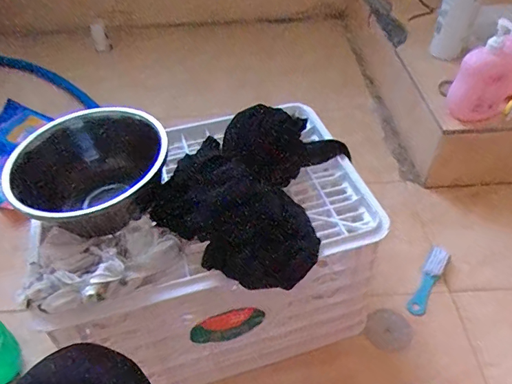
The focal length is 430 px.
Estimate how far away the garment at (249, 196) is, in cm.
58.7
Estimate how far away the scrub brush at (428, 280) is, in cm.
79.0
